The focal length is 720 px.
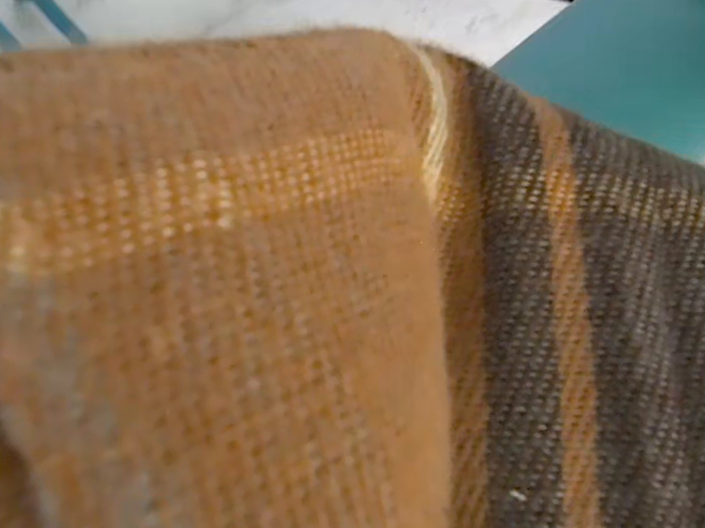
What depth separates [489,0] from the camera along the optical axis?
638 mm

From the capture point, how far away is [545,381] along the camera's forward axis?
0.455ft

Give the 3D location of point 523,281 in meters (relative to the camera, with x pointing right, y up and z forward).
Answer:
(0.032, -0.003, 0.141)

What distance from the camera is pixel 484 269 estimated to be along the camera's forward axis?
139 millimetres

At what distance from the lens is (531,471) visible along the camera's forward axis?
134 mm

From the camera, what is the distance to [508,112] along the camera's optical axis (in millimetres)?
150

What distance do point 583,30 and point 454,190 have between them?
0.618ft

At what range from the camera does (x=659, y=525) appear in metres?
0.14

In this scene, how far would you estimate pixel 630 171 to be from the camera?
0.513 ft

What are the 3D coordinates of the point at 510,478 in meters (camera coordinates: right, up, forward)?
(0.028, -0.037, 0.132)

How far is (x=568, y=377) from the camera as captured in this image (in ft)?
0.46

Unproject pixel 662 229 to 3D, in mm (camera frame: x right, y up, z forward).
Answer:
(63, 6, 155)

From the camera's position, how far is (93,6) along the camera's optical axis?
0.38 metres
